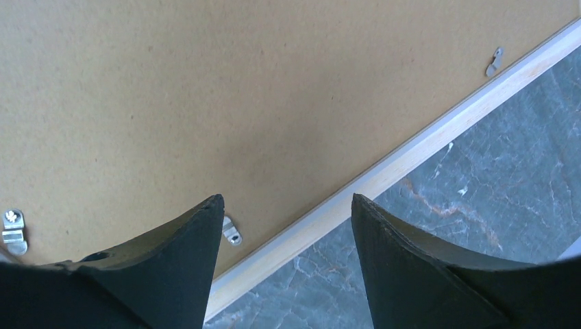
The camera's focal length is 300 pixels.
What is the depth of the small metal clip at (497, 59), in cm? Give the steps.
Real span ≈ 2.4 cm
Endpoints: (489, 76), (503, 48)
Span in the image = √((503 − 489)² + (76 − 48)²) = 31 px
Depth = focal length × real span ÷ span in the image = 300 × 2.4 ÷ 31 = 23.2 cm
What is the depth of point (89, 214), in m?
0.152
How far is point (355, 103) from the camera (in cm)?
18.8
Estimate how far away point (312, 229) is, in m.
0.192
